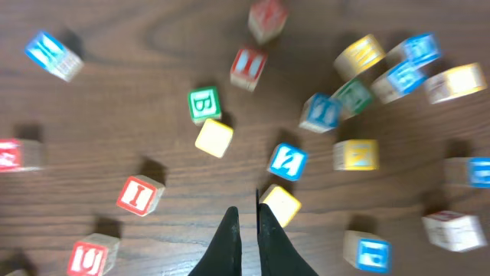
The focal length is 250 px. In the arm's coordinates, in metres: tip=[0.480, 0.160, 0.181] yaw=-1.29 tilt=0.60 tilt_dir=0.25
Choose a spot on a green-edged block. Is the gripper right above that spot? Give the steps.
Green-edged block: at (204, 108)
Spot straight below the gripper: (239, 197)
Offset right in the picture ≈ -0.036 m
Offset up in the picture ≈ 0.091 m
Picture right, in the arm's axes = (cos(yaw), sin(yaw)) = (cos(-1.29), sin(-1.29)) = (0.277, -0.961)
Picture up, in the arm's axes = (-sin(yaw), cos(yaw)) = (0.961, 0.277)
Move = offset right × picture right + offset up × picture up = -0.036 × (0.277, -0.961) + 0.091 × (0.961, 0.277) = (0.077, 0.060) m
New position = tip + move = (0.480, 0.160) + (0.077, 0.060) = (0.557, 0.220) m
Length of the move = √(0.077² + 0.060²) = 0.098 m
Lined up (within 0.02 m)? 0.098 ≥ 0.02, so no
